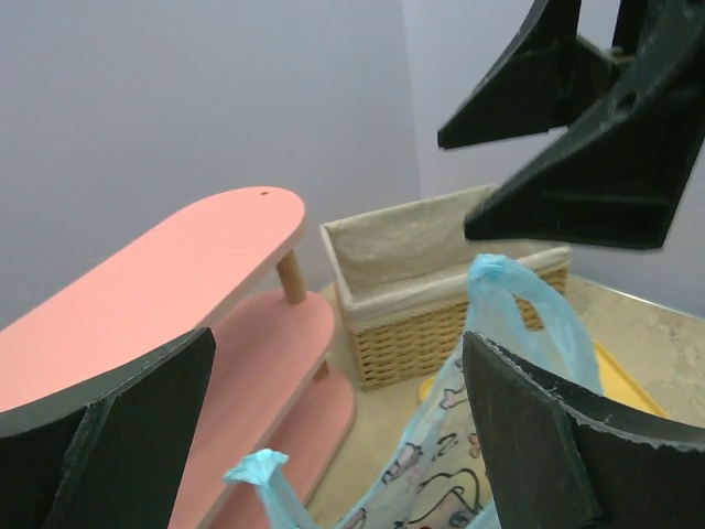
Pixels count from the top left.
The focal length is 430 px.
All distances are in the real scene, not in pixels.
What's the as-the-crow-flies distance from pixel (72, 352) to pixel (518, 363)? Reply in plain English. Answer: Somewhere around 35.3 cm.
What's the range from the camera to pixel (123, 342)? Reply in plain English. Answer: Roughly 33.6 cm.
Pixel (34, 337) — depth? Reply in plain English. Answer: Maybe 35.8 cm.
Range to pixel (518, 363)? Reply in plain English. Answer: Its depth is about 11.1 cm.
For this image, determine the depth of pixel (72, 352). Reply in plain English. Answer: Its depth is about 33.6 cm.
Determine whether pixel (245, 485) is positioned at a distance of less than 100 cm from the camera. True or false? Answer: true
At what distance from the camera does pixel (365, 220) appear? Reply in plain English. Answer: Close to 79.7 cm.
